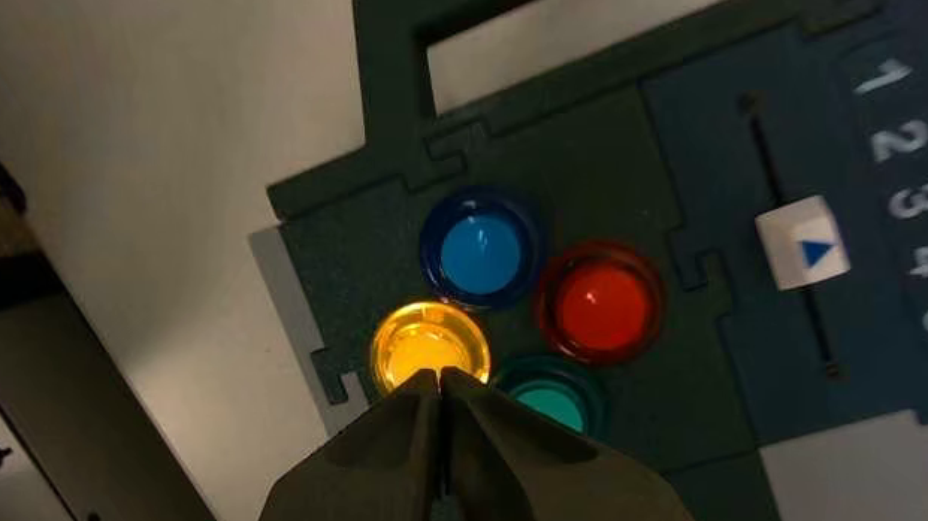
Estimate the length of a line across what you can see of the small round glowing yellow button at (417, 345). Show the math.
Real size ≈ 3.3 cm
Opposite edges: (371, 351), (486, 337)
Apparent size = √((486 − 371)² + (351 − 337)²) = 116 px
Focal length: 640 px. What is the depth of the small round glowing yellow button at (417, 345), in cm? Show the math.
Distance from the camera = focal length × real size / apparent size = 640 × 3.3 / 116 = 18.2 cm
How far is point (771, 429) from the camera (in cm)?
16.6
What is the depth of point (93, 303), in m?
0.299
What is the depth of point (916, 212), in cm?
15.1
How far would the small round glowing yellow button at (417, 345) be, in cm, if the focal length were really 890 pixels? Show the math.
Distance from the camera = focal length × real size / apparent size = 890 × 3.3 / 116 = 25.3 cm
